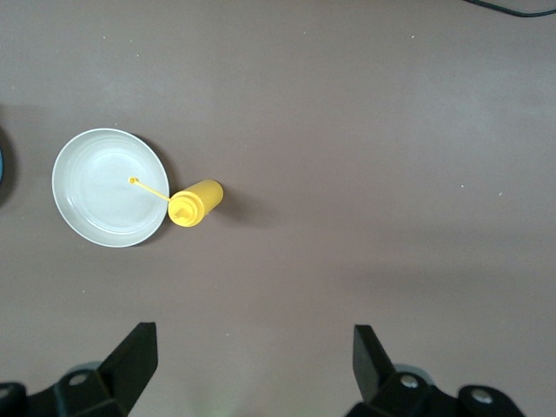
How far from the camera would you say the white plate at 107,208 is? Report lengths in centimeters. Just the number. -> 57.5
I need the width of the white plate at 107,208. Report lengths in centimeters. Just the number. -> 19.4
